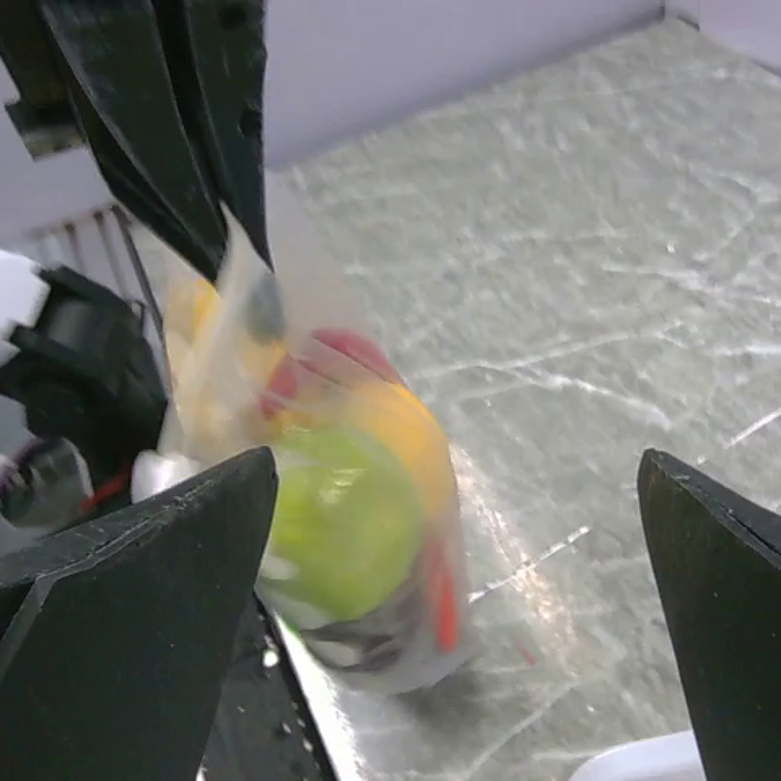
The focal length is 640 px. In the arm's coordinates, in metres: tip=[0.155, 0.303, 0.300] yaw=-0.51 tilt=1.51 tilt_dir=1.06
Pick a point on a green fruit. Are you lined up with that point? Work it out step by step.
Green fruit: pixel (345, 524)
Going straight down, the gripper lands at: (514, 701)
Error right in the image: about -0.046 m
Error up in the image: about 0.019 m
Image right, in the arm's axes = (cos(yaw), sin(yaw)) = (cos(-0.51), sin(-0.51)) = (0.873, -0.488)
Image up, in the arm's axes = (-sin(yaw), cos(yaw)) = (0.488, 0.873)
Move = error right * image right + error up * image up = -0.046 * (0.873, -0.488) + 0.019 * (0.488, 0.873) = (-0.031, 0.039) m
Target = tip + move = (0.155, 0.303) + (-0.031, 0.039) = (0.124, 0.342) m
Length of the move = sqrt((-0.031)^2 + 0.039^2) = 0.050 m
Lined up (within 0.02 m)? 0.050 >= 0.02, so no
